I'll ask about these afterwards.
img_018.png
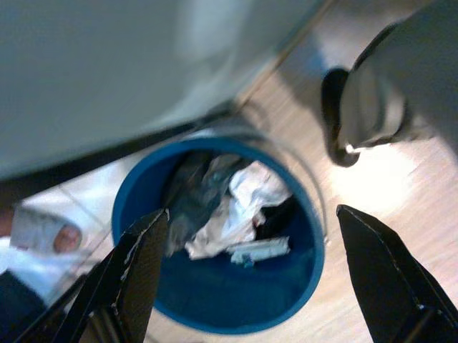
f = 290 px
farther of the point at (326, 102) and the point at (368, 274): The point at (326, 102)
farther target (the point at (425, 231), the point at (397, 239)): The point at (425, 231)
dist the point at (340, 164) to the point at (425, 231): 22.5 centimetres
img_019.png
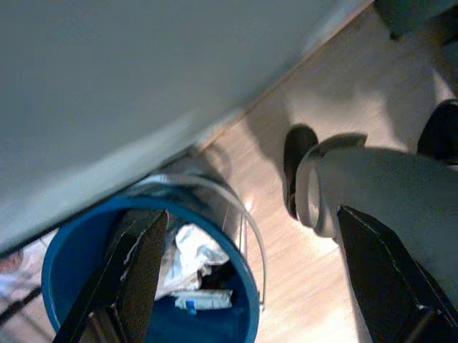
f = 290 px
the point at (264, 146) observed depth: 59.8 centimetres
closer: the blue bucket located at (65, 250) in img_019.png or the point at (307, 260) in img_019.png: The blue bucket located at (65, 250) in img_019.png
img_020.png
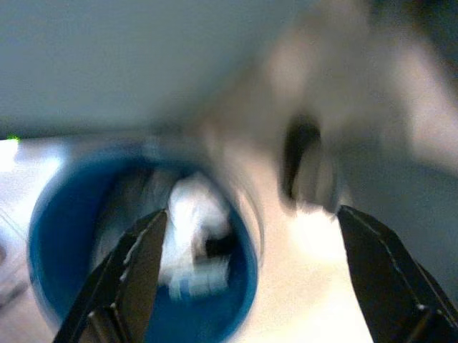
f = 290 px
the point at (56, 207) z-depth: 35.9 centimetres
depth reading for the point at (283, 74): 58.1 centimetres
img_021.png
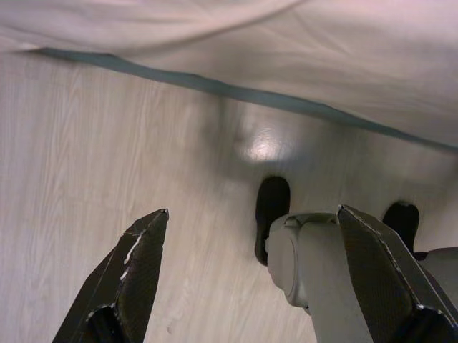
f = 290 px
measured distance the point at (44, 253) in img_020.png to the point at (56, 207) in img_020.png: 5.6 centimetres
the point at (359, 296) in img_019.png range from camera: 9.5 centimetres
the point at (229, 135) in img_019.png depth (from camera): 60.0 centimetres
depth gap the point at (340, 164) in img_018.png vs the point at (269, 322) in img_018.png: 15.8 centimetres
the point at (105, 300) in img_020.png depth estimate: 6.8 centimetres
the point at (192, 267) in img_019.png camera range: 47.6 centimetres
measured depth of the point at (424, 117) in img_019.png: 55.8 centimetres
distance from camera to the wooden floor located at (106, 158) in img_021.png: 62.2 centimetres
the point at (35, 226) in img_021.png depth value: 64.2 centimetres
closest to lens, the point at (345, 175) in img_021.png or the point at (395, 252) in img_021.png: The point at (395, 252) in img_021.png
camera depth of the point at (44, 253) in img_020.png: 35.2 centimetres
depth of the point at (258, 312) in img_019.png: 38.5 centimetres
